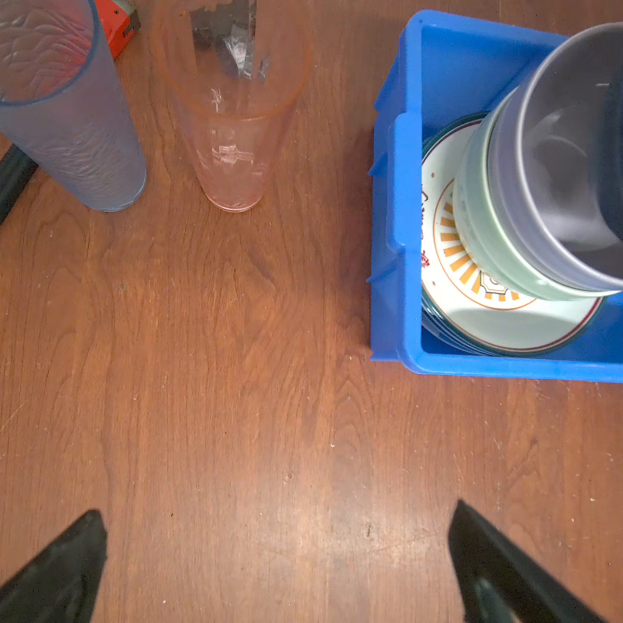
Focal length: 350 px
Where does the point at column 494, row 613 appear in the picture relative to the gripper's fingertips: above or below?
below
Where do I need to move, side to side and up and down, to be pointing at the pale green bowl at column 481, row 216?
right 143 millimetres / up 41 millimetres
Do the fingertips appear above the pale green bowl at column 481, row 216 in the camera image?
no
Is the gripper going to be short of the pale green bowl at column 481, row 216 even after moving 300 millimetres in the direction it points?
no
